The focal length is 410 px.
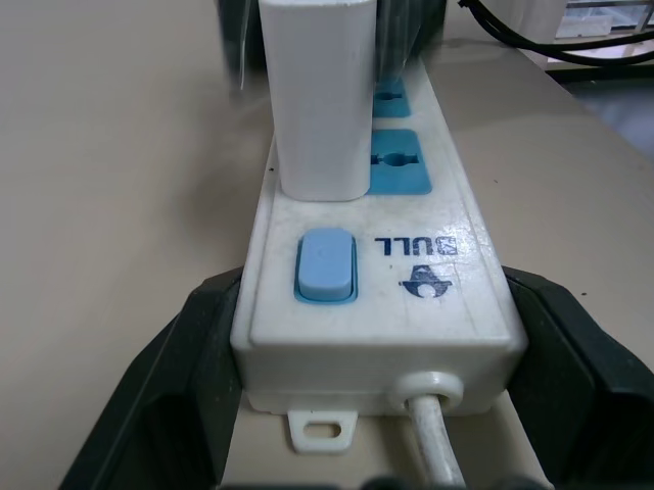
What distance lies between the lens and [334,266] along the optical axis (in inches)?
3.28

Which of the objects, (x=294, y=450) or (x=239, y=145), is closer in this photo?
(x=294, y=450)

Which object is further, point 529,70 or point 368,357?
point 529,70

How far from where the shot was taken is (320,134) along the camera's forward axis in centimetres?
8.9

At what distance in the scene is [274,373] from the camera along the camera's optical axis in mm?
81

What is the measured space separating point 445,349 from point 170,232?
104mm

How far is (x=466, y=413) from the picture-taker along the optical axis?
0.093 m

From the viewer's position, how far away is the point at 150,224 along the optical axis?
144 millimetres

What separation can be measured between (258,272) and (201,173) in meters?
0.093

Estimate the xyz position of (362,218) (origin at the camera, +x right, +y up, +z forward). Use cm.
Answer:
(0.8, 0.7, 9.8)

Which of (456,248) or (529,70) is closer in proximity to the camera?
(456,248)

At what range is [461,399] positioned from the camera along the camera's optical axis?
83 mm

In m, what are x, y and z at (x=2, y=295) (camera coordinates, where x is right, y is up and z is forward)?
(-0.100, -0.015, 0.122)

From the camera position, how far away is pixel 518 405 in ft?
0.263

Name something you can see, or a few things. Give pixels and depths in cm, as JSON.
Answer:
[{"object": "white charger", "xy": [322, 97], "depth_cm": 8.3}, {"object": "blue end switch", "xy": [327, 264], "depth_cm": 8.4}, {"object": "power strip", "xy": [451, 287], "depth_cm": 8.3}]

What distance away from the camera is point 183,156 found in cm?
17.4

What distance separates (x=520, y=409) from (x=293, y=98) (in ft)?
0.257
